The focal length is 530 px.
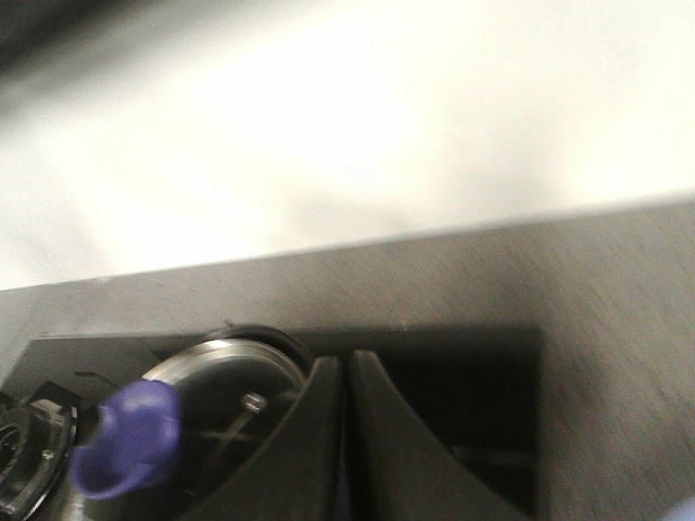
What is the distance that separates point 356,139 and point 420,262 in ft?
0.459

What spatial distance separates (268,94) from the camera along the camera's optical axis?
440mm

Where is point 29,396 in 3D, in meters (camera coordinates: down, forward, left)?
(0.192, 0.699, 0.420)

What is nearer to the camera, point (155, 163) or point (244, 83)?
point (244, 83)

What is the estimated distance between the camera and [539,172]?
44.6 centimetres

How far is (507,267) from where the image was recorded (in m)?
0.466

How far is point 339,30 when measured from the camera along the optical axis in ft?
1.267

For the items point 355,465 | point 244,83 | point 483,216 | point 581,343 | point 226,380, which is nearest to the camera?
point 355,465

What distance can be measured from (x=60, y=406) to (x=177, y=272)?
209mm

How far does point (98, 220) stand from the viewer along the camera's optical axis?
611 millimetres

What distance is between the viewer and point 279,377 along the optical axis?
0.331 m

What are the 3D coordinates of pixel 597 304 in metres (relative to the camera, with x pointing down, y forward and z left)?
(0.042, 0.405, -0.186)

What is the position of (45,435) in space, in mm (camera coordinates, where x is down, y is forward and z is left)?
(214, 616, 352)

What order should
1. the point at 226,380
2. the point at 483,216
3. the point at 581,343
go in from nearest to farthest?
1. the point at 226,380
2. the point at 581,343
3. the point at 483,216

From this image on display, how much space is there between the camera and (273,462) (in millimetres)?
73

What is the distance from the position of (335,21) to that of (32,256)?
538 millimetres

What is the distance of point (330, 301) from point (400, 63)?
0.253 metres

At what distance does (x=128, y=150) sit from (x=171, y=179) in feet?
0.153

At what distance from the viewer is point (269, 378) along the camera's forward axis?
33.6 centimetres

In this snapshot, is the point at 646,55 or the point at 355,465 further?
the point at 646,55

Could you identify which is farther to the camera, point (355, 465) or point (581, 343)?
point (581, 343)

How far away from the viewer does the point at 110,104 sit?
47.8 centimetres

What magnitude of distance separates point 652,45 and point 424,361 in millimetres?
281
